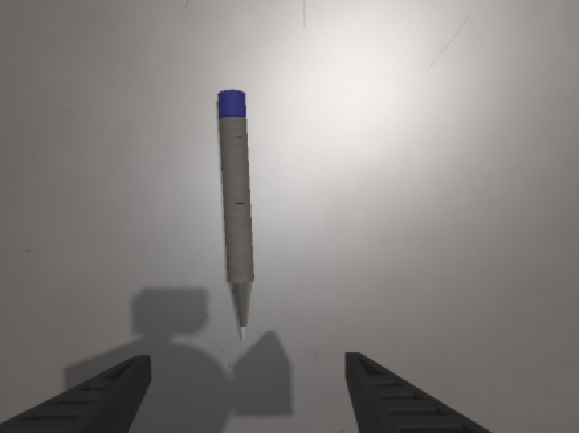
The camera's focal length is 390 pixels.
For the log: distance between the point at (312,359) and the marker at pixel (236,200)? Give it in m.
Looks like 0.110 metres.
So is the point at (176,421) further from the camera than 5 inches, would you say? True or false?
true
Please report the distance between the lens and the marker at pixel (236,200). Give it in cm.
The camera is 21.9 centimetres from the marker at pixel (236,200).
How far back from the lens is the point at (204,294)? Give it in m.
Around 0.238 metres.
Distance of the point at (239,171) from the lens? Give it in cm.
Depth: 21.8 centimetres.
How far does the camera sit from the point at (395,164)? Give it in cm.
The camera is 23.7 centimetres from the point at (395,164).
